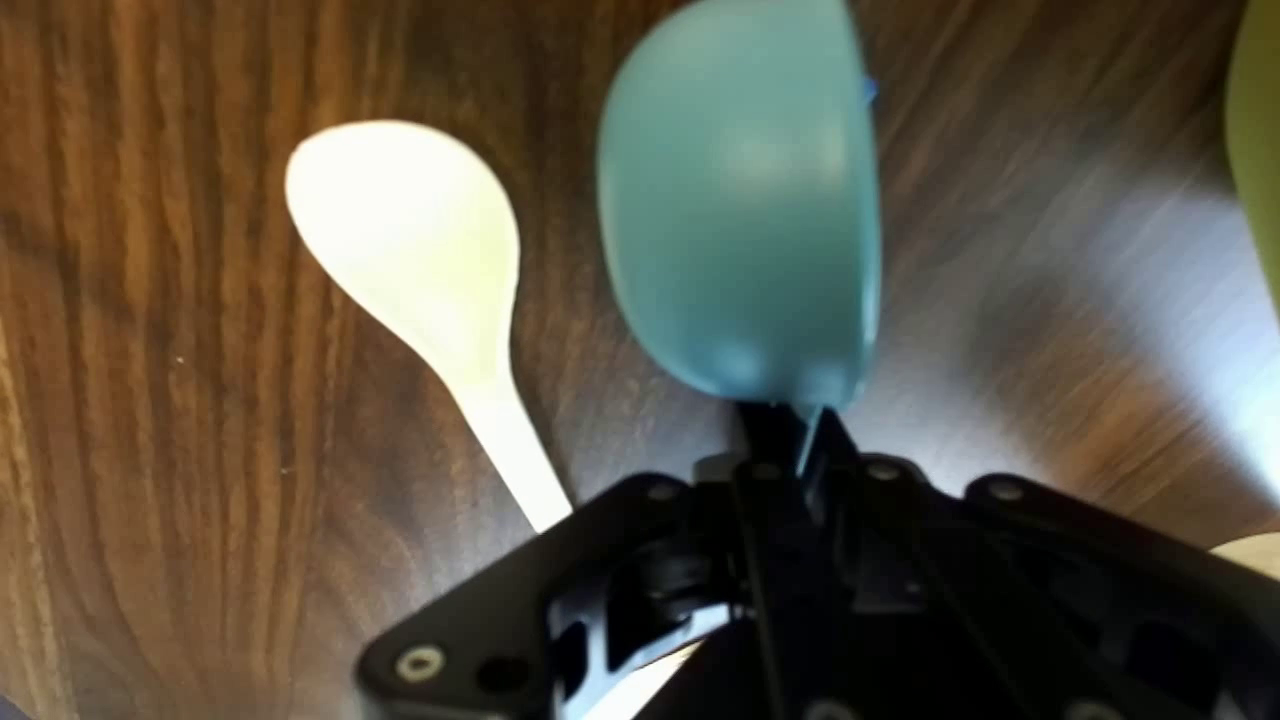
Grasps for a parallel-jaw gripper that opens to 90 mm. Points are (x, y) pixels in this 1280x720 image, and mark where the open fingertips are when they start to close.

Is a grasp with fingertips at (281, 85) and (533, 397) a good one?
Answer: No

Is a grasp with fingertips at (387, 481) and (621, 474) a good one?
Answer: No

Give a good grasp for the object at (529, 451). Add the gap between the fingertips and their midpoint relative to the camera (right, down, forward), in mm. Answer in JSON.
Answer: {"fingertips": [[310, 299], [567, 251]], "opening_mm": 52, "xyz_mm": [-41, -17, 144]}

